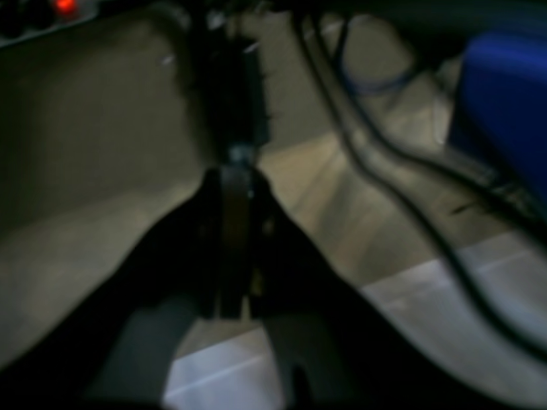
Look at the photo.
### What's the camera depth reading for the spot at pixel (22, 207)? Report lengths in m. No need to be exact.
Looks like 0.63 meters.

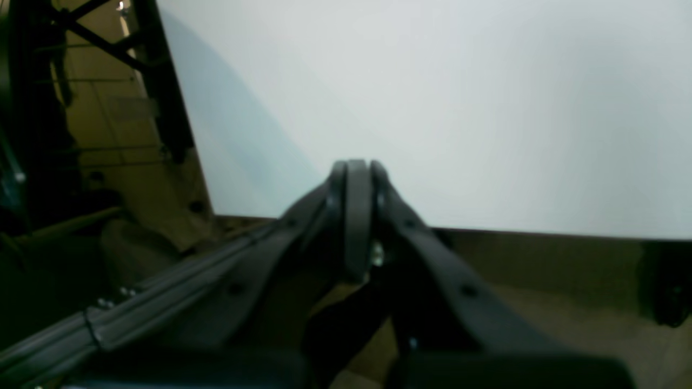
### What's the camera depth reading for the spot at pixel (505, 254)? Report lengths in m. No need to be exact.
Looks like 0.87 meters.

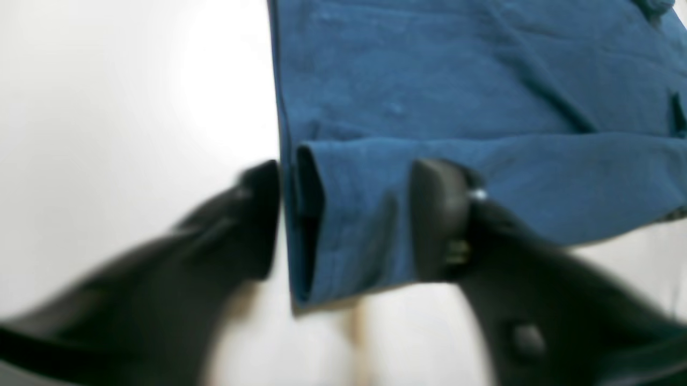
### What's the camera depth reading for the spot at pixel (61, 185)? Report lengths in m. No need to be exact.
Looks like 0.13 meters.

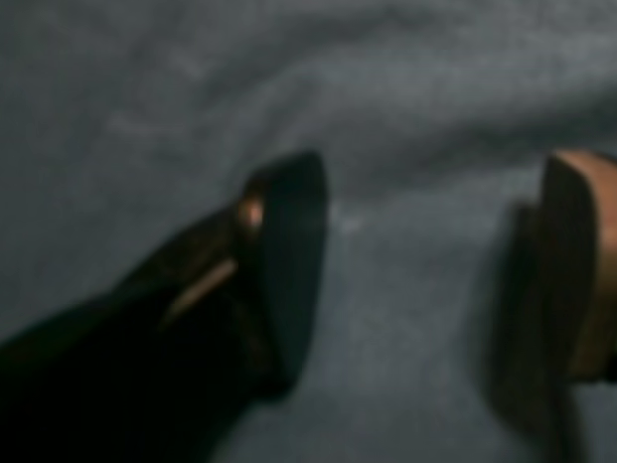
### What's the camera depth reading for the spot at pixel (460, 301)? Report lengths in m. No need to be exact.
Looks like 0.13 meters.

